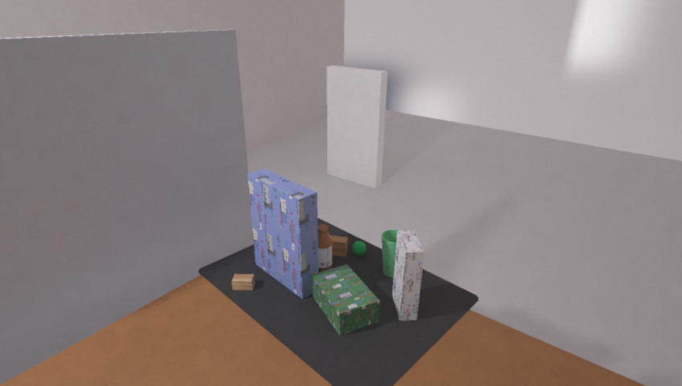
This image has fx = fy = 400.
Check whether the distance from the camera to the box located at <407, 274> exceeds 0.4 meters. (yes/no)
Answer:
Yes.
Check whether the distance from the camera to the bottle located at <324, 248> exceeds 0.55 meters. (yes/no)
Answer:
Yes.
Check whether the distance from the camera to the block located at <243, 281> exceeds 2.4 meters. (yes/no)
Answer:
No.
